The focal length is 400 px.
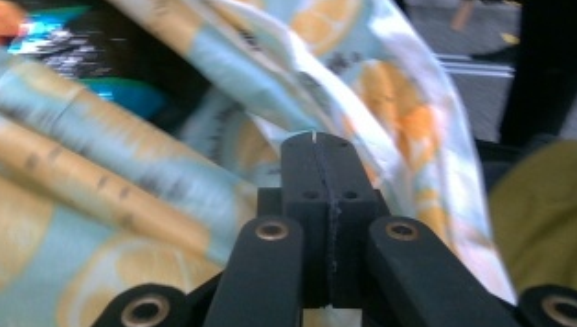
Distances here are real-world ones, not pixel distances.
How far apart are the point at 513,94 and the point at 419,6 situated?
1.123m

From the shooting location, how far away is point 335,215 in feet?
0.263

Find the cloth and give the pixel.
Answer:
(114, 169)

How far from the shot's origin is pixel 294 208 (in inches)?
3.19

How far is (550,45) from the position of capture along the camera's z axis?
0.355m

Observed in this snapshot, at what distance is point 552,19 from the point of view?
13.24 inches

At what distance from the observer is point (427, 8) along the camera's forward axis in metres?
1.387

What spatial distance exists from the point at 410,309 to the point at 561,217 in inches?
11.19

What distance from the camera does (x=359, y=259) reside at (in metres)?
0.082

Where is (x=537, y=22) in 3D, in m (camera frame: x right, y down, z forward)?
(0.215, -0.122, 0.344)

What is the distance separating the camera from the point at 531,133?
0.425 metres

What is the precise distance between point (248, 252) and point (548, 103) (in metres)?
0.431

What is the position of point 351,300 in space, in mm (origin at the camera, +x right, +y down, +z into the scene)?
(13, 28, 83)

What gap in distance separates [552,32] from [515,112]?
0.095 meters

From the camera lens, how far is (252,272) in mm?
62
